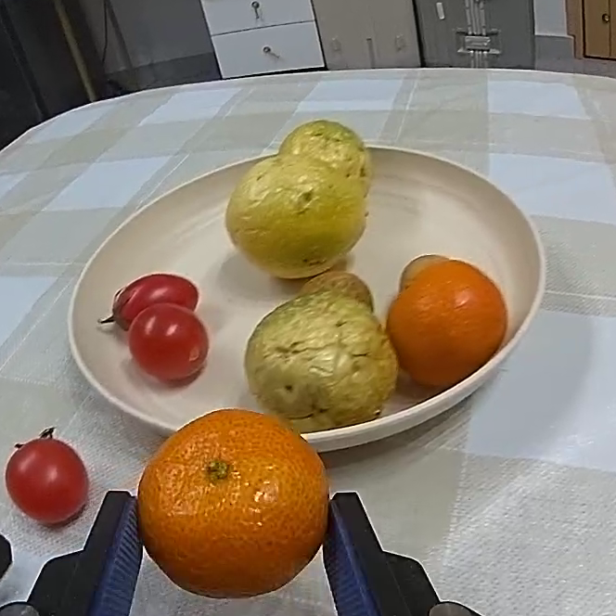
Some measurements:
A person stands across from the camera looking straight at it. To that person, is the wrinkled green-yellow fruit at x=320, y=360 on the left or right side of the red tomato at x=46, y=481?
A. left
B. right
A

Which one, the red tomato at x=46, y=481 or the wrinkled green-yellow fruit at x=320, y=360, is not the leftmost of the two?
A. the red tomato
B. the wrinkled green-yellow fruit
B

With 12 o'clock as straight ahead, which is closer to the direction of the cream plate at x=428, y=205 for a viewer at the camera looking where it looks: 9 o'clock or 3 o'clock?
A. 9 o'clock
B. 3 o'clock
B

